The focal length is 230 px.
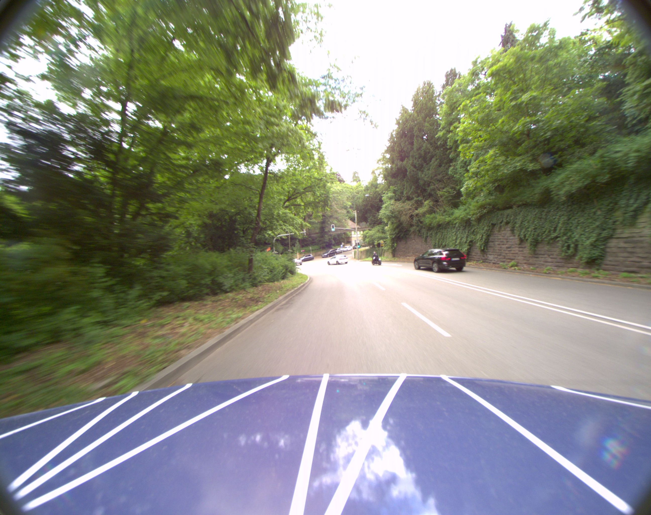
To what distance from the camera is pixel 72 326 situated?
410 cm

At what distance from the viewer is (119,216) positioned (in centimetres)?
604

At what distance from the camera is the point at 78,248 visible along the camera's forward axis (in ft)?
19.6

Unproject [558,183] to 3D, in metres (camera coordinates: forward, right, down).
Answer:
(10.07, 10.22, -3.38)

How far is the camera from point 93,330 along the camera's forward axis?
13.7 feet

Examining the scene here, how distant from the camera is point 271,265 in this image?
46.2 ft

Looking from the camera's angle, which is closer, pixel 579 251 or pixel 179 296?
pixel 179 296

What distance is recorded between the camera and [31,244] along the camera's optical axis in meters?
4.87

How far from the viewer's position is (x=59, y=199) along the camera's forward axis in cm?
491

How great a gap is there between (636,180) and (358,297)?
35.8ft

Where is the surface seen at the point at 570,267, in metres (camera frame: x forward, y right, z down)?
(10.84, 11.55, 0.33)

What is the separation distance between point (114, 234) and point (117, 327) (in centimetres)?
234

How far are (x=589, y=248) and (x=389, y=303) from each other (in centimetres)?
940

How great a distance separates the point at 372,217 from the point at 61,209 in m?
42.3

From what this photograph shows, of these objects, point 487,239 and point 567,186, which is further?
point 487,239

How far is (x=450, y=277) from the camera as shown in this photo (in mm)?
13960

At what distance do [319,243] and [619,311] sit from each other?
6137 centimetres

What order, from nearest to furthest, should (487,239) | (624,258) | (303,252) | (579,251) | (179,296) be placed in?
(179,296)
(624,258)
(579,251)
(487,239)
(303,252)

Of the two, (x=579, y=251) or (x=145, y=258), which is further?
(x=579, y=251)

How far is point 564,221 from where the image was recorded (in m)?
10.9

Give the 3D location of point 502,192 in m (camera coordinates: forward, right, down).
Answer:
(18.41, 14.18, -5.41)

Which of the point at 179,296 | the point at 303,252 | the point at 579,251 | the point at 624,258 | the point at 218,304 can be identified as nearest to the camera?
the point at 179,296

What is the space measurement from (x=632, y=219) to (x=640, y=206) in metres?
0.50
